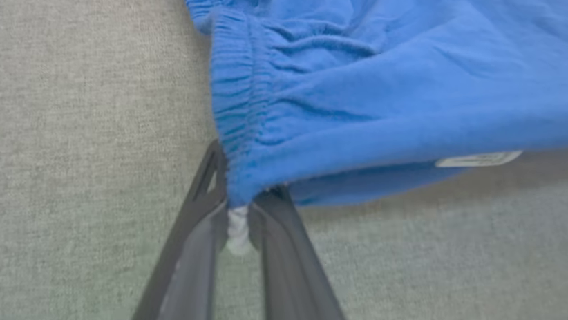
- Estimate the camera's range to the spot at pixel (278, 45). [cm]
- 14 cm
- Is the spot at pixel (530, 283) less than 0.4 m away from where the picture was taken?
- yep
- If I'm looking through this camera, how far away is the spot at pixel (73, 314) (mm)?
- 118 mm
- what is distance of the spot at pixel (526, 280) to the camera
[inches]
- 7 in
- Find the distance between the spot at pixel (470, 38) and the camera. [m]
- 0.18 m
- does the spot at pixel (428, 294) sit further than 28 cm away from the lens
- nope
